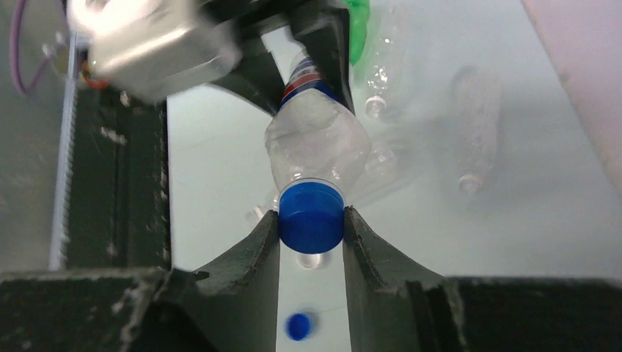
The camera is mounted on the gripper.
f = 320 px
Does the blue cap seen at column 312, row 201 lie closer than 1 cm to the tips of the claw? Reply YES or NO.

NO

